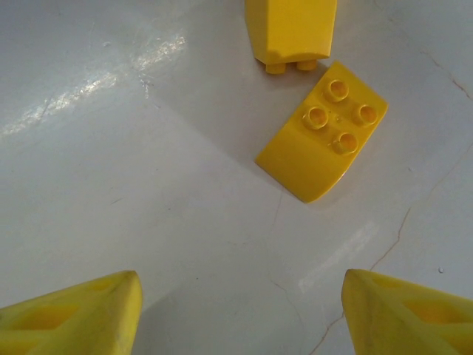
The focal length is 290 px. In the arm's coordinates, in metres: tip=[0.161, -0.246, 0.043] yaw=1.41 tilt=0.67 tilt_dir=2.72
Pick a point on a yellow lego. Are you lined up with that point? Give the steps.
Yellow lego: at (312, 151)
Where the gripper would land if it went straight down: (227, 274)
Offset right in the picture ≈ 0.032 m
Offset up in the picture ≈ 0.049 m
Picture right, in the arm's axes = (cos(yaw), sin(yaw)) = (cos(1.41), sin(1.41)) = (0.160, 0.987)
Picture up, in the arm's axes = (-sin(yaw), cos(yaw)) = (-0.987, 0.160)
Move = offset right × picture right + offset up × picture up = 0.032 × (0.160, 0.987) + 0.049 × (-0.987, 0.160) = (-0.043, 0.039) m
New position = tip + move = (0.161, -0.246) + (-0.043, 0.039) = (0.118, -0.207) m
Length of the move = √((-0.043)² + 0.039²) = 0.058 m
Lined up (within 0.02 m)? 0.058 ≥ 0.02, so no
